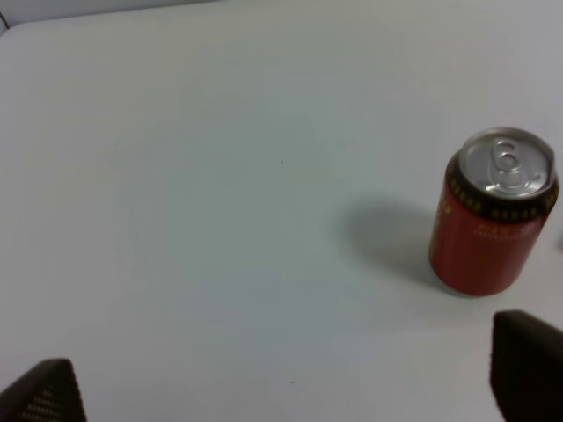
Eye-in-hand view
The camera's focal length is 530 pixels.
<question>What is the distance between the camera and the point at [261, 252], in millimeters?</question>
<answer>Its depth is about 411 mm.</answer>
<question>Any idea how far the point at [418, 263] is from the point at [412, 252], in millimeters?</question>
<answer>Estimated: 10 mm.</answer>
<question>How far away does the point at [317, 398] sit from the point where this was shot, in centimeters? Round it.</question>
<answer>33 cm, roughly.</answer>
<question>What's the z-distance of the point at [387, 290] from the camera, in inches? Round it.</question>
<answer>I'd say 15 in.</answer>
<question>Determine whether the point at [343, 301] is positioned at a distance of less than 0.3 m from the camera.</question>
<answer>no</answer>
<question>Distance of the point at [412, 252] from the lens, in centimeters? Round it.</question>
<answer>It's roughly 40 cm from the lens.</answer>
